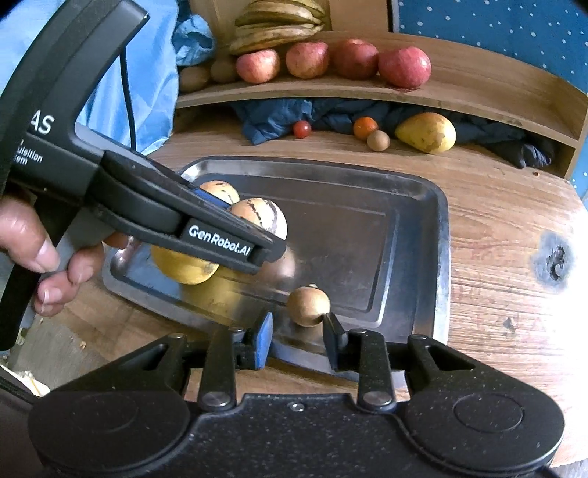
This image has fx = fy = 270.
Between the small brown round fruit at <308, 306> and the point at <319, 73>, how far is it? (Unit: mm) Digits only. 342
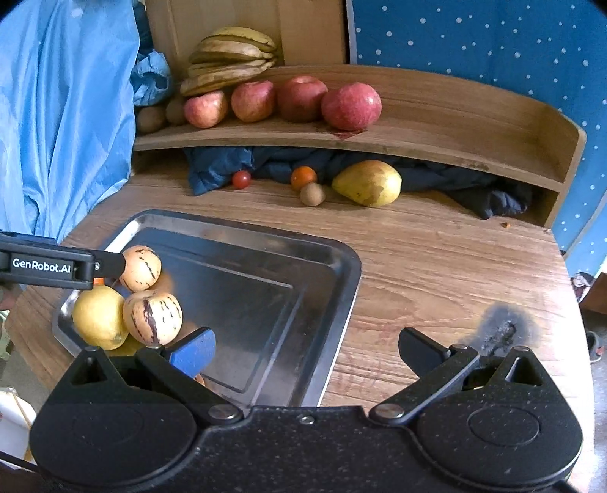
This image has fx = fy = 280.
Between the point at <372, 447> and the lemon at <98, 317>, how far is it? (Unit: mm) Digits only. 232
